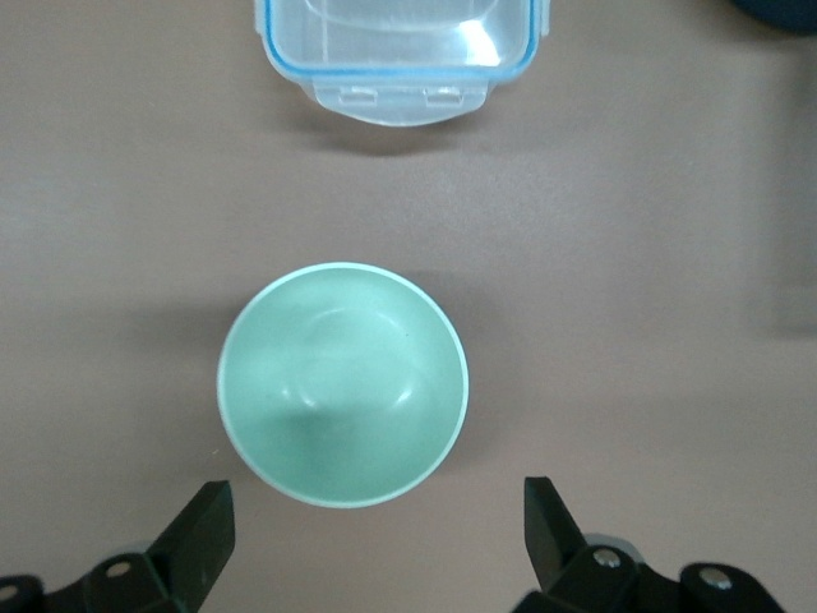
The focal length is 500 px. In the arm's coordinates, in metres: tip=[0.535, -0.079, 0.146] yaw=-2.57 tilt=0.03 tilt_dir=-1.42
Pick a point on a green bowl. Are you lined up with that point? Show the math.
Green bowl: pixel (345, 370)
Spot straight below the gripper: (389, 384)
Offset right in the picture ~ -0.027 m
Offset up in the picture ~ 0.009 m
Picture right, in the arm's axes = (cos(yaw), sin(yaw)) = (cos(-2.57), sin(-2.57)) = (-0.841, -0.541)
Picture up, in the arm's axes = (-sin(yaw), cos(yaw)) = (0.541, -0.841)
Move = offset right * picture right + offset up * picture up = -0.027 * (-0.841, -0.541) + 0.009 * (0.541, -0.841) = (0.028, 0.007) m
Target = tip + move = (0.535, -0.079) + (0.028, 0.007) = (0.563, -0.072) m
Length of the move = sqrt(0.028**2 + 0.007**2) = 0.029 m
Lined up (within 0.02 m)? 0.029 >= 0.02, so no
